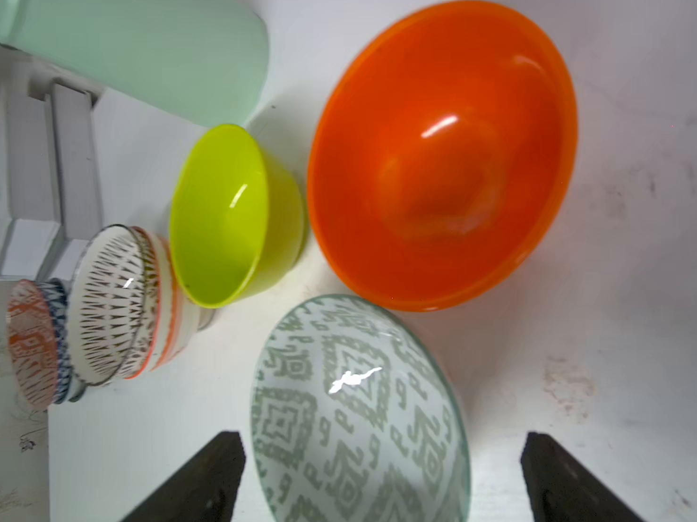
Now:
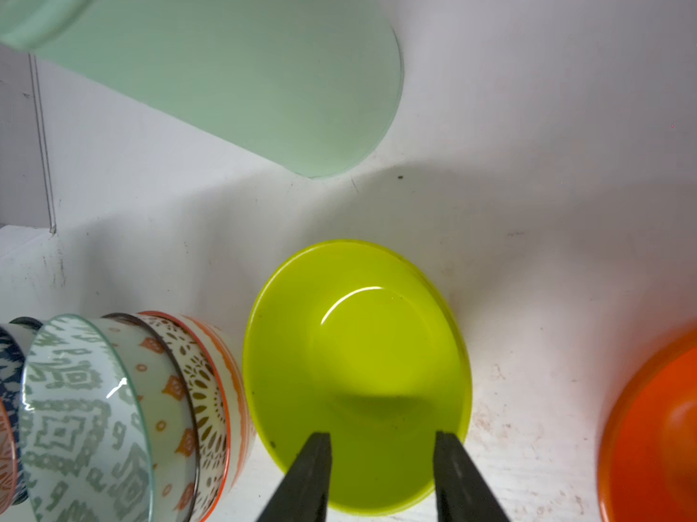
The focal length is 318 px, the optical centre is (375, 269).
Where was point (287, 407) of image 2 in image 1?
[203, 265]
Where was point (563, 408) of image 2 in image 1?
hidden
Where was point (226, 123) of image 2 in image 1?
[140, 80]
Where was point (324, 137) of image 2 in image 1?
[212, 86]
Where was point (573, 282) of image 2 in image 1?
hidden
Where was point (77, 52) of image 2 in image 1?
[41, 38]
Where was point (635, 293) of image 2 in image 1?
hidden
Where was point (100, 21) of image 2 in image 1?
[42, 14]
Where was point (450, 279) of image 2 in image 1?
[306, 157]
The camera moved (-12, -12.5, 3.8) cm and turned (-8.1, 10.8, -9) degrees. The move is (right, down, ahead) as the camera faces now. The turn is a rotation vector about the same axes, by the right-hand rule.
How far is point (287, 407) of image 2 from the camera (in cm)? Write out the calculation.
In image 1: (203, 265)
Lens distortion: small, but non-square pixels can throw off triangulation
Depth by eye ≈ 16.7 cm
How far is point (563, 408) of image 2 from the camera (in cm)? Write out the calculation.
In image 1: hidden, so can't triangulate
Depth by eye ≈ 15.4 cm
